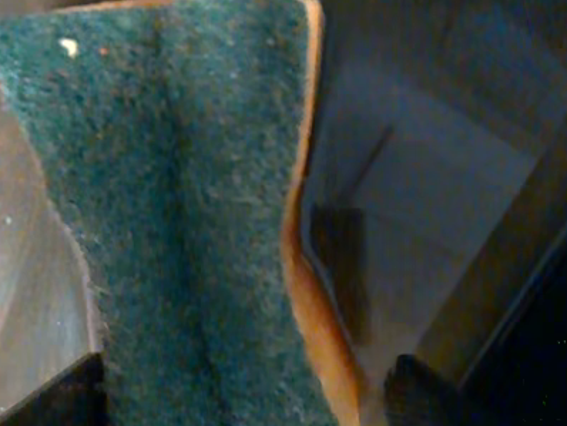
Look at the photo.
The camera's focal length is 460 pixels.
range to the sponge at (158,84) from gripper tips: 0.060 m
